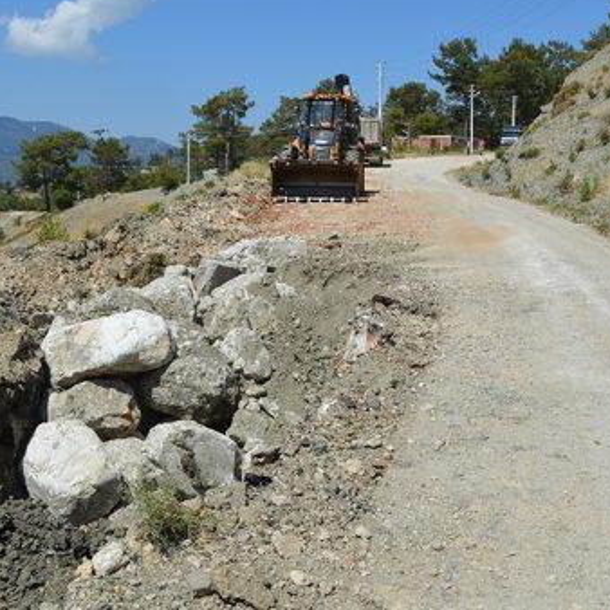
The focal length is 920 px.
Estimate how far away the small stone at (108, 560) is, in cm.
598.6
